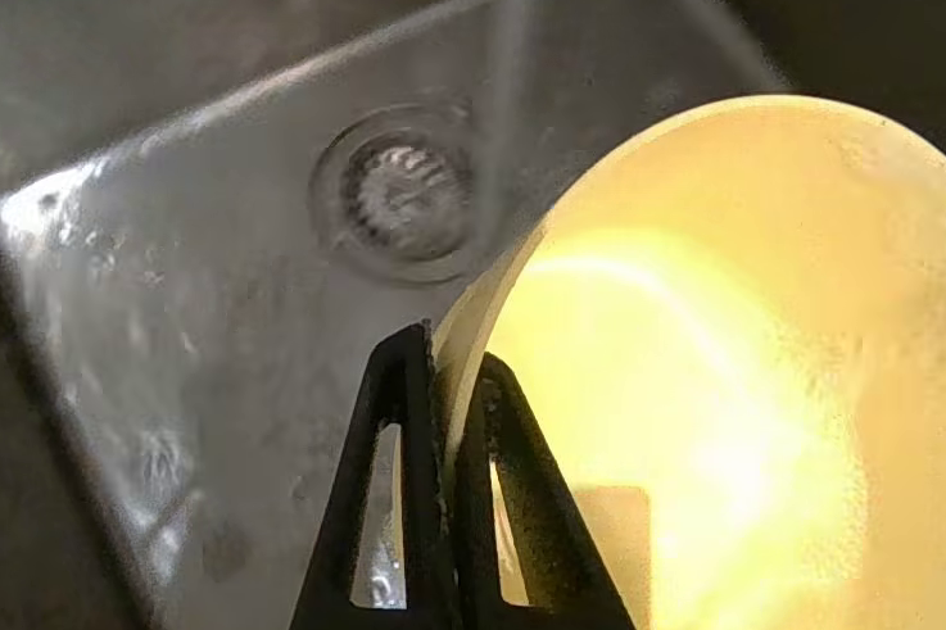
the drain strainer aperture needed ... 8.2 cm
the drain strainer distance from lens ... 42.7 cm
